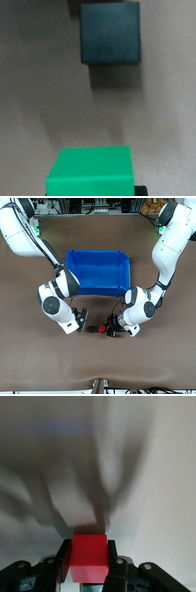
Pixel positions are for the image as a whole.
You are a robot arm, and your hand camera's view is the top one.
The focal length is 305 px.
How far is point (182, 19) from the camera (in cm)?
20.5
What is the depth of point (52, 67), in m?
0.208
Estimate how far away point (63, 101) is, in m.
0.208
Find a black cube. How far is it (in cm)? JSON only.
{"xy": [110, 31], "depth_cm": 15.9}
